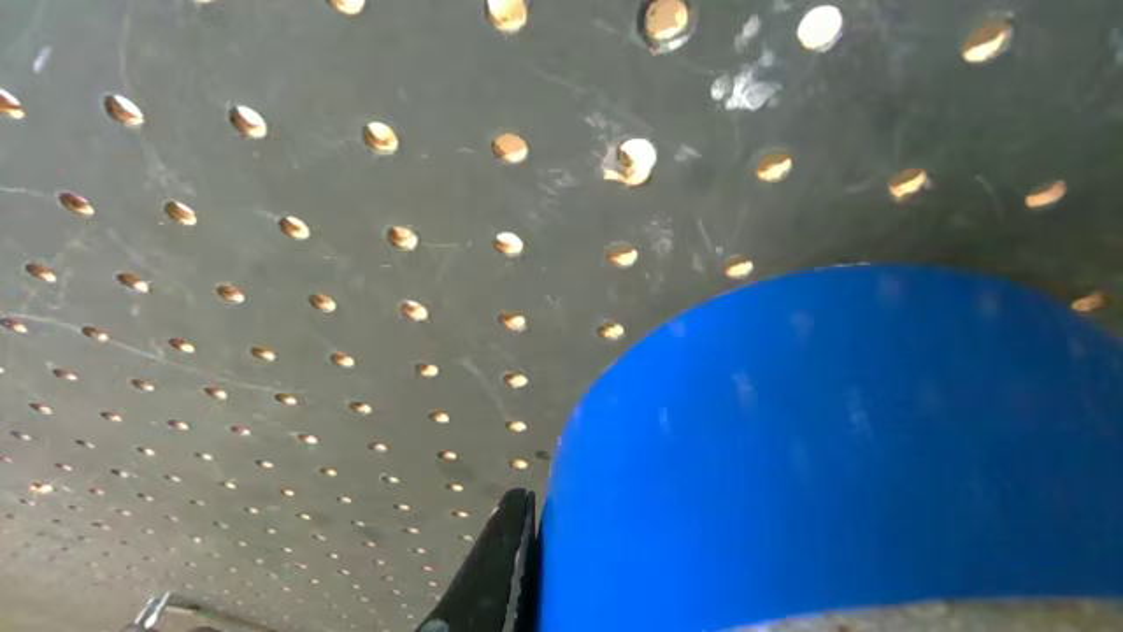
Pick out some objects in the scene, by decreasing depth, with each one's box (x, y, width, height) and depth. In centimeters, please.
- metal object: [0, 0, 1123, 632]; 10.5 cm
- metal object: [539, 265, 584, 367]; 5.8 cm

